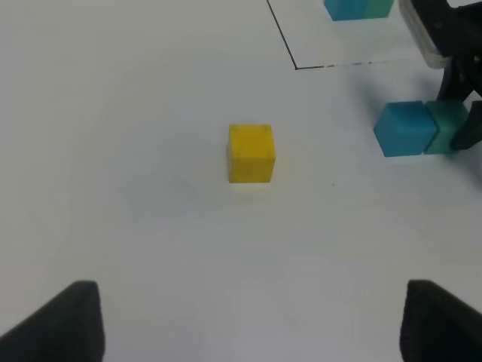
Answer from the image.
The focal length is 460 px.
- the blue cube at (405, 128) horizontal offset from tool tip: Right: 15.5 cm
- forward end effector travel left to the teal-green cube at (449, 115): 34.8 cm
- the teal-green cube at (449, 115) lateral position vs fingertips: Right: 20.3 cm
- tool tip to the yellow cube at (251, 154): 29.3 cm
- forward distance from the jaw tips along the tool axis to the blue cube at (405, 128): 33.0 cm
